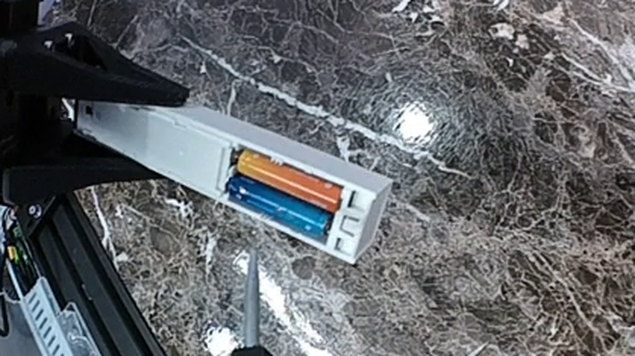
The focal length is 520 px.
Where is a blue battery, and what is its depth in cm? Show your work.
Pixel: (306, 218)
Edges: (229, 181), (326, 228)
Apparent span = √((326 − 229)² + (228 − 181)²) = 108 px
True span ≈ 4.3 cm
Depth = focal length × true span ÷ apparent span = 520 × 4.3 ÷ 108 = 20.7 cm
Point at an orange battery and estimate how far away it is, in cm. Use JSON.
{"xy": [311, 188], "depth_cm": 18.5}
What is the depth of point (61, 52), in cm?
21.5
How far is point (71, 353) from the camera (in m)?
0.439
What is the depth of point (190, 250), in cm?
39.1
